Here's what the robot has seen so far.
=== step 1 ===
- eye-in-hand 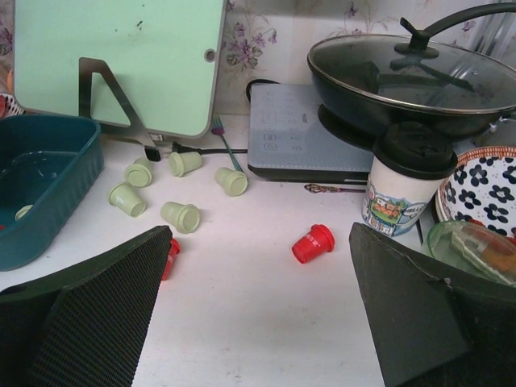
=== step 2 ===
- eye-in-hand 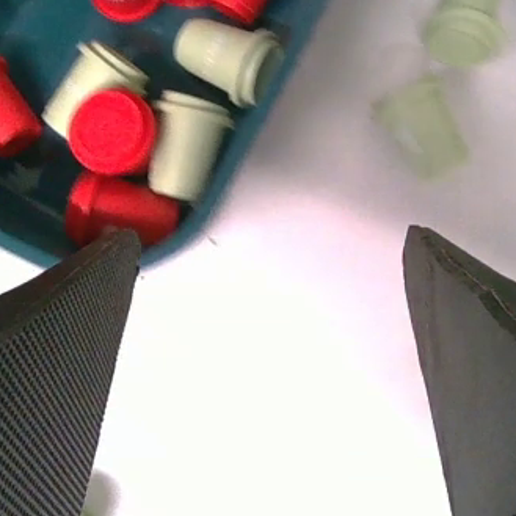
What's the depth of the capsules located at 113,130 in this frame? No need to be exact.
The camera is 24 centimetres from the capsules located at 113,130.
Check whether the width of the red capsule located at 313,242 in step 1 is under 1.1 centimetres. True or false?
False.
